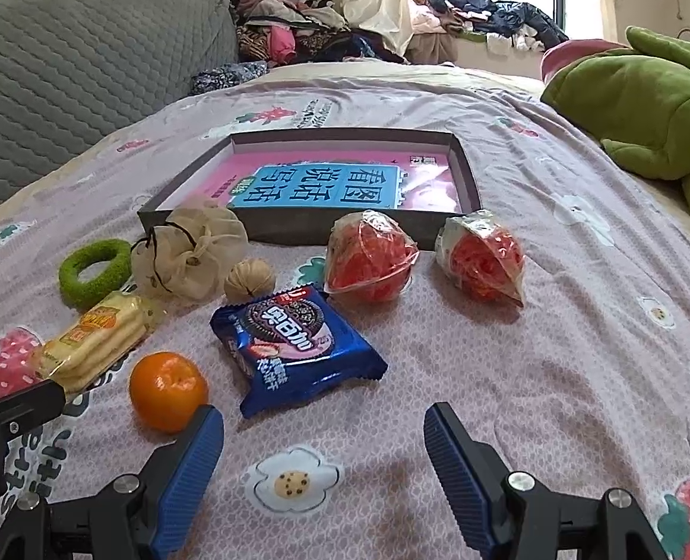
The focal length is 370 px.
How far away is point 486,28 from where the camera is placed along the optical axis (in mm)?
2113

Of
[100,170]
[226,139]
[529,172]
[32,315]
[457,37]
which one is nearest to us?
[32,315]

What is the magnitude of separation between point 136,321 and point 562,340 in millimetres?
257

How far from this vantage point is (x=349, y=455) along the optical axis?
135mm

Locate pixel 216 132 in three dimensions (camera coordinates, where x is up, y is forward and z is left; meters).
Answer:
(0.257, 0.560, 0.214)

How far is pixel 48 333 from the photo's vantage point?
20.9cm

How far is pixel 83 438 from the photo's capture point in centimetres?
13.7

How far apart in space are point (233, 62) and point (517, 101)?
4.569ft

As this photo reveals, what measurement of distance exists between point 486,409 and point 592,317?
0.351 ft

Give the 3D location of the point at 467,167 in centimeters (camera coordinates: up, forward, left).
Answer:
(11.4, 33.9, -12.2)

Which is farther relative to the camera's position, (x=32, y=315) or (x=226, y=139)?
(x=226, y=139)

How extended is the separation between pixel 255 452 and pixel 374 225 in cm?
13.1

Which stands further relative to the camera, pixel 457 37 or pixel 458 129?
pixel 457 37

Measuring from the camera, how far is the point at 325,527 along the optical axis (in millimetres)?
112

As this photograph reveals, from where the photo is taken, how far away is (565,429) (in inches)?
5.53

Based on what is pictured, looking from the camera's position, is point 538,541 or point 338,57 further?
point 338,57

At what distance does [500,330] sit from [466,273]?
0.038 m

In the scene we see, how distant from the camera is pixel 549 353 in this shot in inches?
7.01

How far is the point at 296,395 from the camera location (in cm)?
15.3

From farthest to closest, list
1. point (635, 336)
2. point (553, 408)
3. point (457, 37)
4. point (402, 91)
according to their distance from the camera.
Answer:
point (457, 37) > point (402, 91) > point (635, 336) > point (553, 408)

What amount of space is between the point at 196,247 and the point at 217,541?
7.13 inches

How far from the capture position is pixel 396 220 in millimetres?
262

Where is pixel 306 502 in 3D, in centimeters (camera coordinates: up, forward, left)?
(-8.3, 11.7, 1.4)
